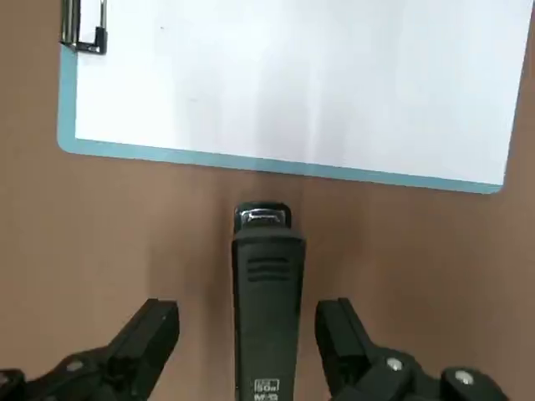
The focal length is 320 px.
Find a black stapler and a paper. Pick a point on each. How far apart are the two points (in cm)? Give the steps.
Black stapler: at (267, 301), depth ≈ 15.1 cm
Paper: at (293, 83), depth ≈ 21.6 cm
Offset in the image plane ≈ 12.7 cm
Depth offset = 21.6 - 15.1 = 6.5 cm
Straight-line distance = √(offset in the image plane² + depth offset²) = √(12.7² + 6.5²) = 14.3 cm
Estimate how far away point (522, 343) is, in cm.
24.6
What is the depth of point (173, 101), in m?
0.212
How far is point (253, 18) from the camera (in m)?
0.210
